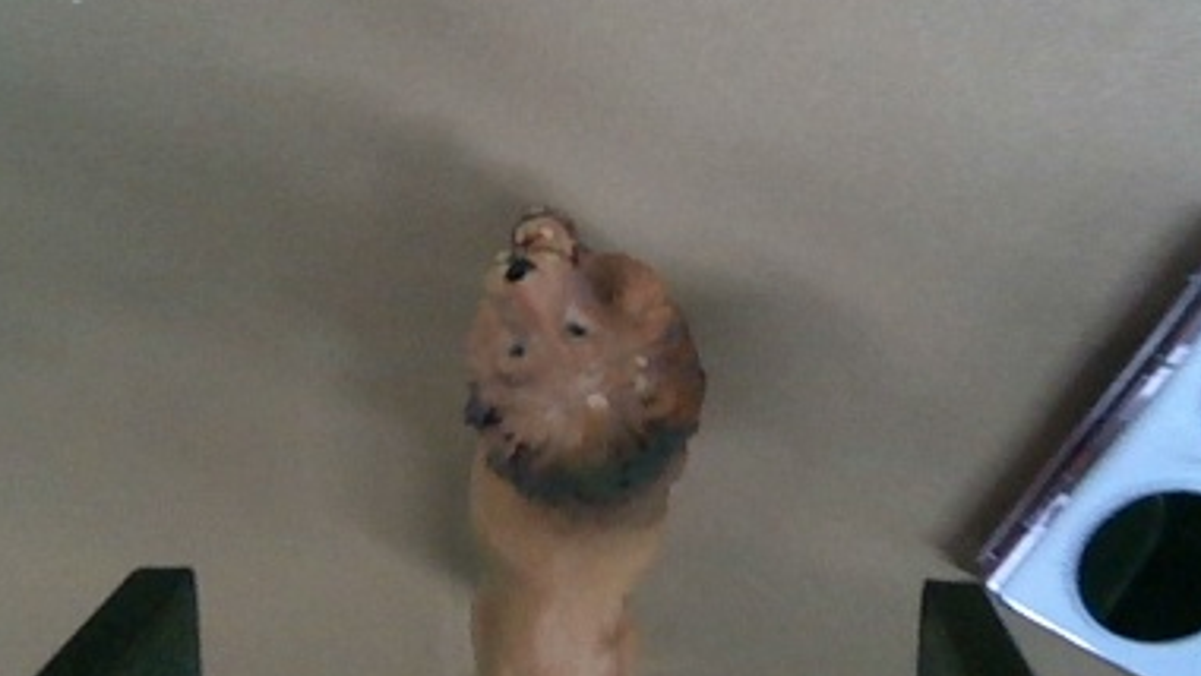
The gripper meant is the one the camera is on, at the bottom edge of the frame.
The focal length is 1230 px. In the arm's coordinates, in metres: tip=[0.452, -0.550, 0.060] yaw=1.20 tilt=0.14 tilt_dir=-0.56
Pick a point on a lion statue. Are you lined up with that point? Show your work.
Lion statue: at (570, 500)
Going straight down, the gripper lands at: (568, 609)
Error right in the picture ≈ 0.001 m
Error up in the picture ≈ 0.024 m
Picture right, in the arm's axes = (cos(yaw), sin(yaw)) = (cos(1.20), sin(1.20)) = (0.362, 0.932)
Picture up, in the arm's axes = (-sin(yaw), cos(yaw)) = (-0.932, 0.362)
Move = error right · picture right + error up · picture up = 0.001 · (0.362, 0.932) + 0.024 · (-0.932, 0.362) = (-0.022, 0.010) m
New position = tip + move = (0.452, -0.550) + (-0.022, 0.010) = (0.430, -0.540) m
Distance to move = √((-0.022)² + 0.010²) = 0.024 m
Lined up (within 0.02 m)? 0.024 ≥ 0.02, so no
